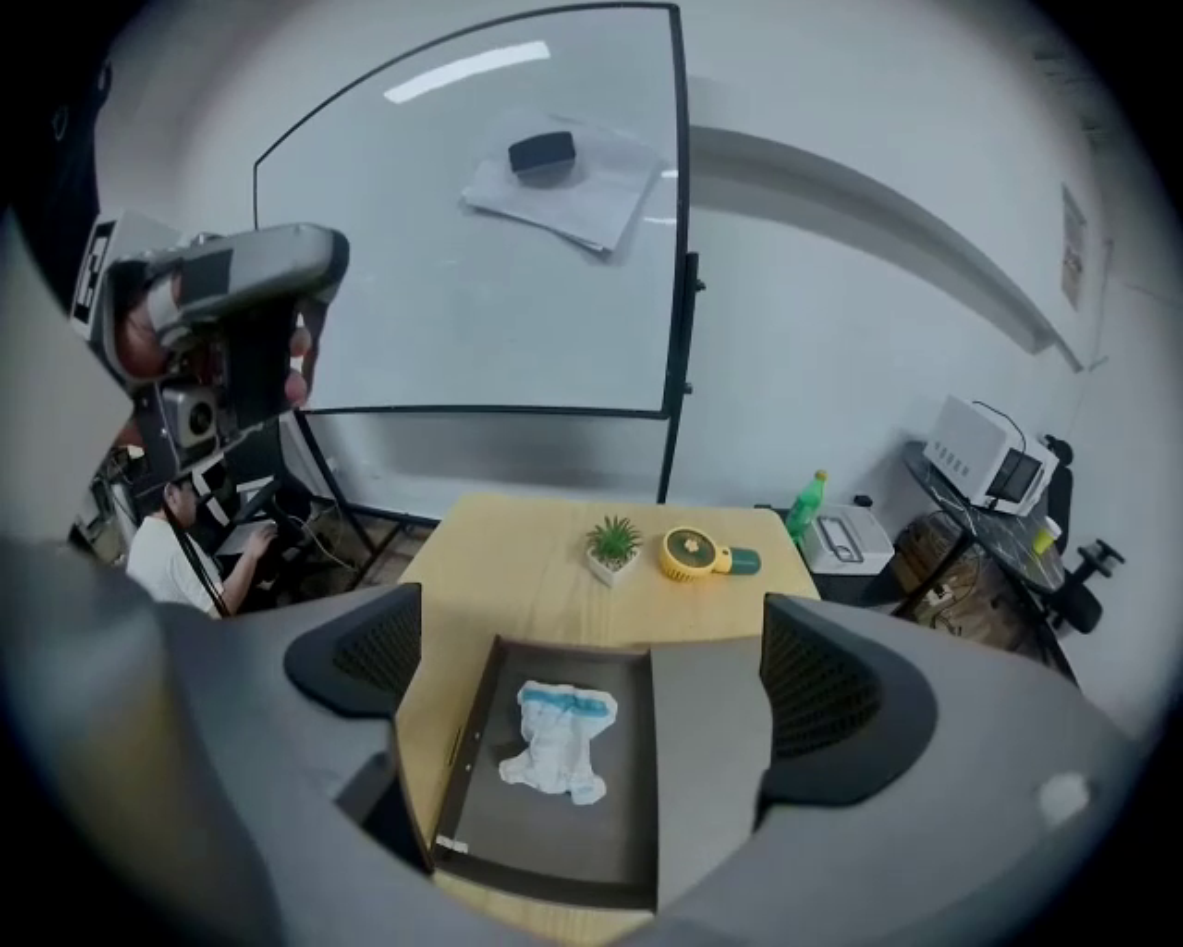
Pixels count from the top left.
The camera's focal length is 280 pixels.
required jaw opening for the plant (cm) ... 6
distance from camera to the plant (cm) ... 35
